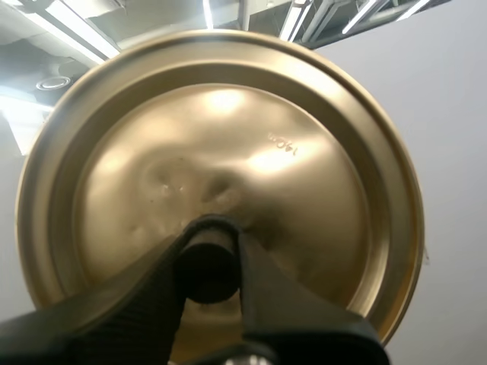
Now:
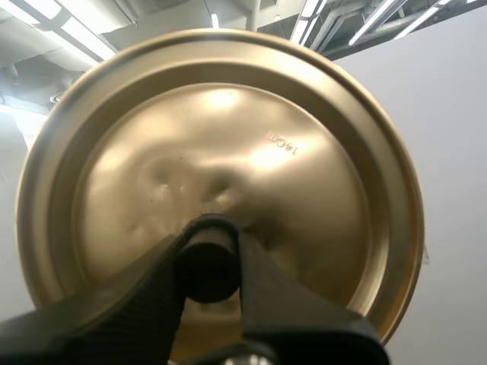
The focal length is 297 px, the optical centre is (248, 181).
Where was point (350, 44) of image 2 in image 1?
[343, 33]
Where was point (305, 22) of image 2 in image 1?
[298, 9]
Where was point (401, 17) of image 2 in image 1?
[395, 5]
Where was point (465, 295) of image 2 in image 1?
[453, 282]
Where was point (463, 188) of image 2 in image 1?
[454, 178]
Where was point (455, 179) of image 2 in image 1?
[446, 168]
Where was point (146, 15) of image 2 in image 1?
out of view
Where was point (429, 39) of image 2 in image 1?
[424, 26]
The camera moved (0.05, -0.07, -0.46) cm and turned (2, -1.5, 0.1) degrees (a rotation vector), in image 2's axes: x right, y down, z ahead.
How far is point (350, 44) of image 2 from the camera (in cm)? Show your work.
Same point in image 1: (343, 33)
Lens distortion: small
With the camera's turn undone = (343, 33) rotated by (-2, 1.5, -0.1) degrees = (350, 44)
Disparity in x = 350 - 350 = 0 px, too small to triangulate
Estimated depth ~ 299.6 cm
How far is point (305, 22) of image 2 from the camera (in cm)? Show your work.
Same point in image 1: (298, 9)
Lens distortion: small
With the camera's turn undone = (298, 9) rotated by (-2, 1.5, -0.1) degrees = (305, 22)
Disparity in x = 305 - 305 = 0 px, too small to triangulate
Estimated depth ~ 193.2 cm
